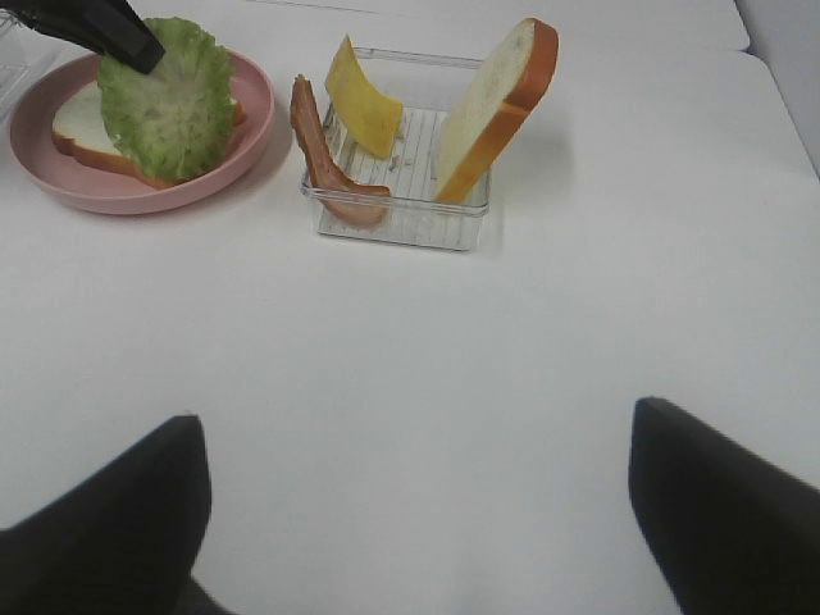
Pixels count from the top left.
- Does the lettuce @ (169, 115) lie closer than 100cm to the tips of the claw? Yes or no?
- Yes.
